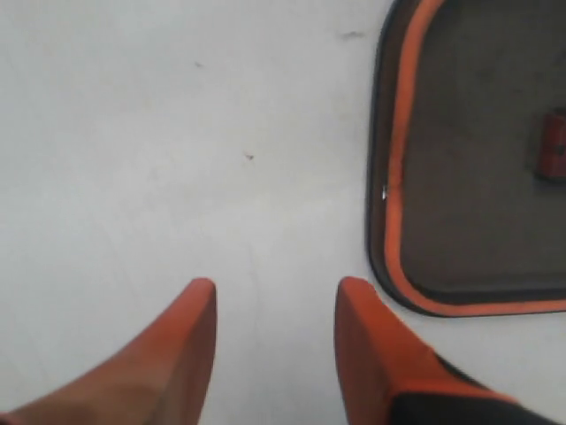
**Question:** How much is the distance from the lid at (478, 177) to point (132, 305), in m? Format: JSON
**Answer:** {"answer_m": 0.165}

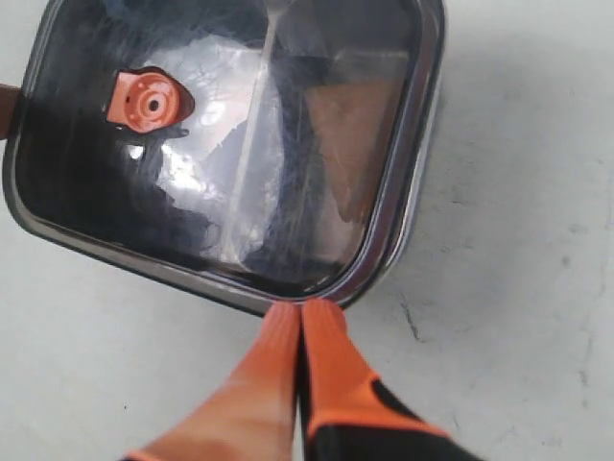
**Question:** How much is the distance from point (129, 284) to point (52, 21), in m? Format: JSON
**Answer:** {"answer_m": 0.164}

